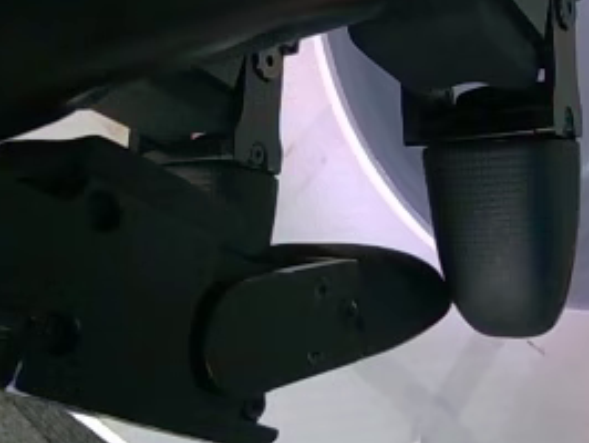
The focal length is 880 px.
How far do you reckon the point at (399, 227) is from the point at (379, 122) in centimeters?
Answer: 3.6 centimetres
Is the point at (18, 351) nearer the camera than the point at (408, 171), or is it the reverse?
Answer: the point at (18, 351)
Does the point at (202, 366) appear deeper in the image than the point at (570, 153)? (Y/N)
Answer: N
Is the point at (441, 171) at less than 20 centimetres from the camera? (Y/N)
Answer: Y
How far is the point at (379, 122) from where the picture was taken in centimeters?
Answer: 29.0 centimetres
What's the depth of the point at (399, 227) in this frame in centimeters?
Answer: 29.7 centimetres
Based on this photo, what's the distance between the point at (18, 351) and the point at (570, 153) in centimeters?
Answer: 8.5 centimetres
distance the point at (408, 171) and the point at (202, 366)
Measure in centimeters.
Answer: 19.9 centimetres
